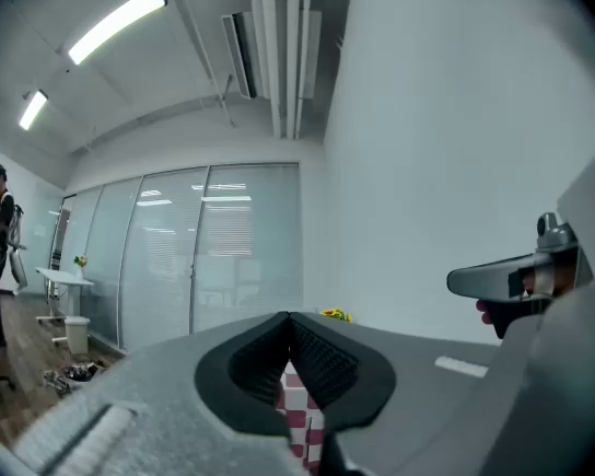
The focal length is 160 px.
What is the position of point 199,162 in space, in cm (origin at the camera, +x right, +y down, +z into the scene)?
(-120.7, -93.9, 174.0)

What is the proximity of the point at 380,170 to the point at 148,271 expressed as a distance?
7.420 feet

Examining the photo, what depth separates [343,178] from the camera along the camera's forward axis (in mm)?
1183

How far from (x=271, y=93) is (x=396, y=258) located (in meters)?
1.772

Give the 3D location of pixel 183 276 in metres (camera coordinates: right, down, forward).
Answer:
(-1.152, 0.395, 1.438)

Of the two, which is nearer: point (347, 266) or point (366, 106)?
point (366, 106)

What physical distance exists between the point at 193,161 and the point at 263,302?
188.0 centimetres

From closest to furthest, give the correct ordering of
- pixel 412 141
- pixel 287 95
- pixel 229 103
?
pixel 412 141, pixel 287 95, pixel 229 103

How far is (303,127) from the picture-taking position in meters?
1.937

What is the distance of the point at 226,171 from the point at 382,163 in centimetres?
169.3

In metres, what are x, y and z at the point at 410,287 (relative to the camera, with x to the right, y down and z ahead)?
(0.380, 0.166, 0.487)

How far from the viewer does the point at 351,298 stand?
100.8cm

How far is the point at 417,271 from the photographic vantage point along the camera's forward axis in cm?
46.2

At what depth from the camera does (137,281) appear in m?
1.375

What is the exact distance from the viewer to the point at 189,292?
1.405 meters

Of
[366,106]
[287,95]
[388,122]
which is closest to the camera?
[388,122]

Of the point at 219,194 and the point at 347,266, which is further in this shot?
the point at 219,194

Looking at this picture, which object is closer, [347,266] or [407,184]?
[407,184]

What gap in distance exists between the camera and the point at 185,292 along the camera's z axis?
1.402 m

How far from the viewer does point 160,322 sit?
130.2 cm

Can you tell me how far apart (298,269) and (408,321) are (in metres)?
1.119

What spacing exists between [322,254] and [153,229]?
1919 millimetres

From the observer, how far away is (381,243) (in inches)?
27.48
